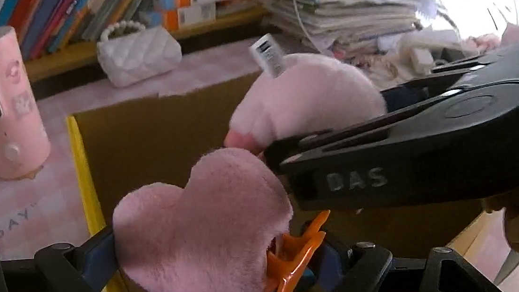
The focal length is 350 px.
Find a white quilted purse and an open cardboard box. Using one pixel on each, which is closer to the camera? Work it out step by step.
White quilted purse: at (138, 53), depth ≈ 53.2 cm
Open cardboard box: at (157, 148), depth ≈ 29.8 cm
Depths: 29.8 < 53.2
Closer: open cardboard box
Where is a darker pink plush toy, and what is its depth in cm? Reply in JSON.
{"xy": [200, 237], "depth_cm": 10.7}
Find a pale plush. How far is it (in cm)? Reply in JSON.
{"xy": [308, 100], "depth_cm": 15.9}
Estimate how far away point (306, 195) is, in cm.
12.0
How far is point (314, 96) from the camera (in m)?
0.158
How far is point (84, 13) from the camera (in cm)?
58.7
